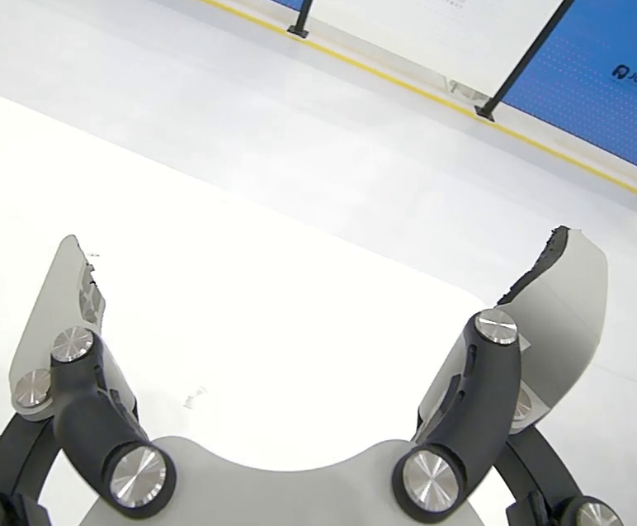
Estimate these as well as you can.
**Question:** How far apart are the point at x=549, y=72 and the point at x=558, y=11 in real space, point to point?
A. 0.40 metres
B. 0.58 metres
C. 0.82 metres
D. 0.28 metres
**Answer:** A

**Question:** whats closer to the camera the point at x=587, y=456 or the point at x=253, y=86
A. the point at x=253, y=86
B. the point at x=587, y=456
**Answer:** B

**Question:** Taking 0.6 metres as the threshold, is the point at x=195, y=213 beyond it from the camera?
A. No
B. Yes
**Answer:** A

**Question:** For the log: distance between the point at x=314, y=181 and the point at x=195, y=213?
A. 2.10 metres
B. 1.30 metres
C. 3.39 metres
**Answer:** B

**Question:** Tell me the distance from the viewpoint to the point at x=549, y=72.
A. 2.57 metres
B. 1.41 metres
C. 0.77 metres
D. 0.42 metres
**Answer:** A

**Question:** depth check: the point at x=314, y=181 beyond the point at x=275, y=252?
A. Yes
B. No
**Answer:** A

